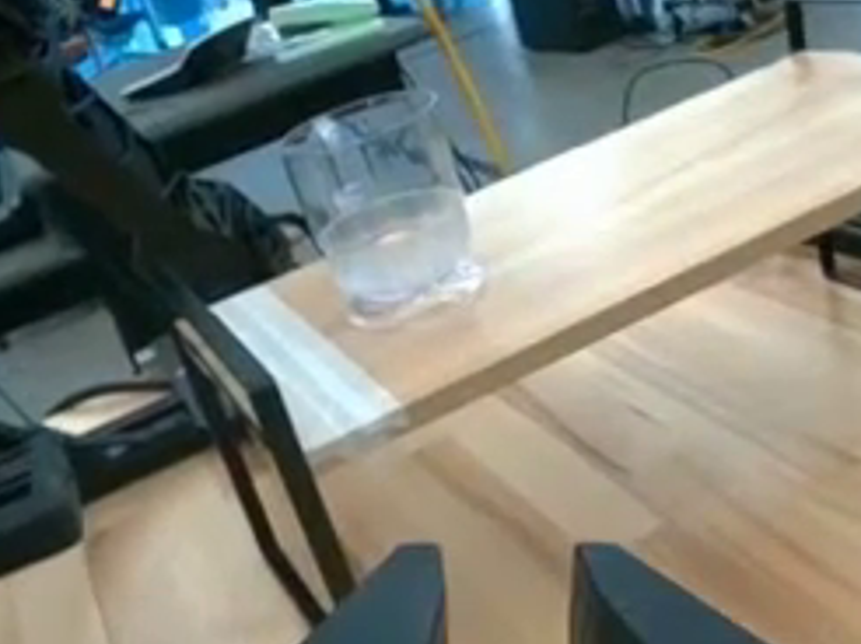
The cup located at column 372, row 152 has a width of 6.5 cm.
From the viewpoint of this photo, the cup located at column 372, row 152 is 48.3 cm away.
